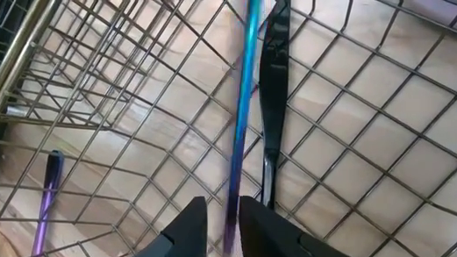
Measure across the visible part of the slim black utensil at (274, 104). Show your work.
Actual size ≈ 1.7 cm
Edge pixels: (261, 104), (286, 105)
Size in pixels = √((286 - 261)² + (105 - 104)²) = 25 px
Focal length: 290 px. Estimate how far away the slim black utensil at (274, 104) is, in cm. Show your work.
Depth = focal length × actual size / size in pixels = 290 × 1.7 / 25 = 19.7 cm
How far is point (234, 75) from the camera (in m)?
0.215
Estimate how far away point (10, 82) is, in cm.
13.4
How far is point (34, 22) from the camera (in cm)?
12.9
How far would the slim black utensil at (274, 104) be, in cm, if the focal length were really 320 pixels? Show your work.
Depth = focal length × actual size / size in pixels = 320 × 1.7 / 25 = 21.8 cm
